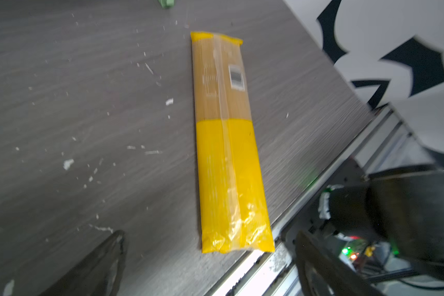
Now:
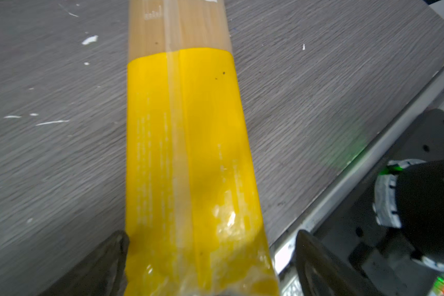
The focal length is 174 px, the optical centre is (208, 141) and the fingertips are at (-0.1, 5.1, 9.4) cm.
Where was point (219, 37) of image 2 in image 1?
[246, 112]
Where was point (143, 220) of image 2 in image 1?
[213, 209]
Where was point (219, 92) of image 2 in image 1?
[248, 145]
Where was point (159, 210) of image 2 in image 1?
[221, 204]
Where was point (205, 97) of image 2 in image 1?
[241, 147]
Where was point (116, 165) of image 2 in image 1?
[190, 179]
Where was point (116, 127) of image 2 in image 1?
[188, 157]
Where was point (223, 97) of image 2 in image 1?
[249, 148]
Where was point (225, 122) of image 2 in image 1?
[251, 161]
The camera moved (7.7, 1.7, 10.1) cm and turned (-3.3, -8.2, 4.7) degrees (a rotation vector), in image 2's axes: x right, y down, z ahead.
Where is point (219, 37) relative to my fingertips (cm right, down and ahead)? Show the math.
Same point in image 1: (246, 112)
Lens distortion: small
Without the rotation = (246, 112) rotated by (3.3, 8.2, -4.7) degrees = (271, 96)
Shift in y = 96 − 37 = 59 px
Pixels from centre = 96 − 141 = -45 px
Depth = (focal length × move down − pixels from centre × move ahead) / shift = (174 × 1.7 − (-45) × 10.1) / 59 = (295.8 − (-454.5)) / 59 = 750.3 / 59 = 12.7 cm
Right of the camera ≈ 0.8 cm
Down from the camera ≈ -7.1 cm
From the fingertips = (right, down, depth) − fingertips = (0.8, -7.1, 12.7) − (-0.1, 5.1, 9.4) = (0.9, -12.2, 3.3) cm
Between the fingers? no
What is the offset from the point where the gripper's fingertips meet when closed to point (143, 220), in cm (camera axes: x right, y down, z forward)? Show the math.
Same point in image 1: (213, 209)
Lens distortion: small
Without the rotation = (213, 209) rotated by (3.3, 8.2, -4.7) degrees = (243, 197)
Shift in x = 243 − 143 = 100 px
Pixels from centre = 243 − 208 = 35 px
Depth = (focal length × move right − pixels from centre × move ahead) / shift = (174 × 7.7 − 35 × 10.1) / 100 = (1339.8 − 353.5) / 100 = 986.3 / 100 = 9.9 cm
Right of the camera ≈ -3.7 cm
Down from the camera ≈ 4.2 cm
From the fingertips = (right, down, depth) − fingertips = (-3.7, 4.2, 9.9) − (-0.1, 5.1, 9.4) = (-3.6, -0.9, 0.5) cm
Between the fingers? maybe
